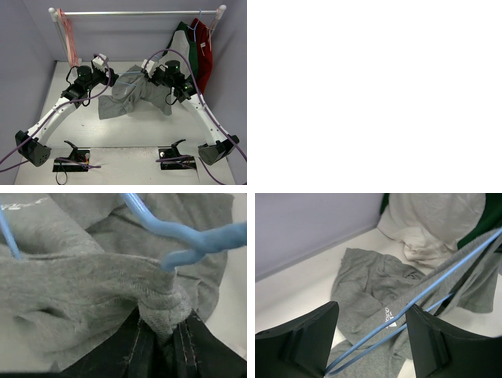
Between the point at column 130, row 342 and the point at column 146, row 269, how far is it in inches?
Just about 1.1 in.
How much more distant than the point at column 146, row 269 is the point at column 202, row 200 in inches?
Roughly 15.7 in farther from the camera.
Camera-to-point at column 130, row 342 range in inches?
Estimated at 3.9 in.
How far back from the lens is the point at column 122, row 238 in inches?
The depth is 18.7 in.
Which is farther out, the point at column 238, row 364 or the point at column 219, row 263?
The point at column 219, row 263 lies farther out.
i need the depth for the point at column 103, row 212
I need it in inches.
17.8 in.
